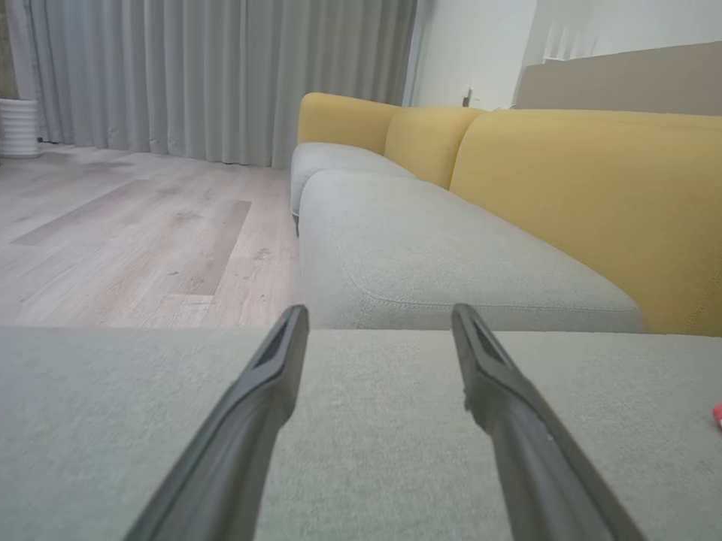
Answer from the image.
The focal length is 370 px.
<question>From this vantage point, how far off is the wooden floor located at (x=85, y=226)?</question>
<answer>1.48 m.</answer>
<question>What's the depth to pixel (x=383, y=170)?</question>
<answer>1.63 m.</answer>
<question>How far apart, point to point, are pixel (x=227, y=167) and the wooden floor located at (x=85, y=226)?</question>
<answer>1.76 m.</answer>
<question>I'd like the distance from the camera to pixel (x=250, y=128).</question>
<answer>3.29 m.</answer>
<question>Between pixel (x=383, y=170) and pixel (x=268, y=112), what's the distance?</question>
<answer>2.10 m.</answer>
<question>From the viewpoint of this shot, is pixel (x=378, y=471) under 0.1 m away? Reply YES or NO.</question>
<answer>NO.</answer>
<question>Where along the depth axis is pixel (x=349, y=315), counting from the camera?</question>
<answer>0.53 m.</answer>
